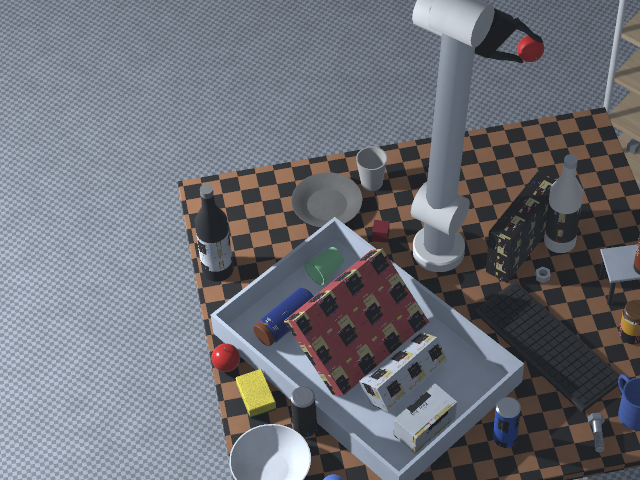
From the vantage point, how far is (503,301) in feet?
12.294

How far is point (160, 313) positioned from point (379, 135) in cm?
96.0

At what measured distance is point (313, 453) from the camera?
3.532 meters

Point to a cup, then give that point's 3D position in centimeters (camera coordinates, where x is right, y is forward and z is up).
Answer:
(371,167), at (12.8, 399.4, 18.0)

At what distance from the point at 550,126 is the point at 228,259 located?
36.33 inches

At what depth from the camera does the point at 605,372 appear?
361.4 cm

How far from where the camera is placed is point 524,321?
3.711 m

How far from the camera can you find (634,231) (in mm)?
3877

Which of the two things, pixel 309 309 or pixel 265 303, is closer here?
pixel 309 309

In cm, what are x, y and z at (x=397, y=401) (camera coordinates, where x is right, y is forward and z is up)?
(17.2, 355.8, -35.8)

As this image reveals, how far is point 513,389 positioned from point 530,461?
0.187 m

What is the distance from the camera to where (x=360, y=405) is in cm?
360.0

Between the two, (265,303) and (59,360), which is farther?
(59,360)

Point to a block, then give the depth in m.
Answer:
(380, 231), 3.858 m

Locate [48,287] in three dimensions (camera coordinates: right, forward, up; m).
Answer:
(-0.824, 4.870, -0.144)

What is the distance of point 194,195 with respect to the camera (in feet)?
13.109

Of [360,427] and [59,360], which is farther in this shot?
[59,360]

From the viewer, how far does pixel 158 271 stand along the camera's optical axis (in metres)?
4.893

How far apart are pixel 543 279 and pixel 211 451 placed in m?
1.206
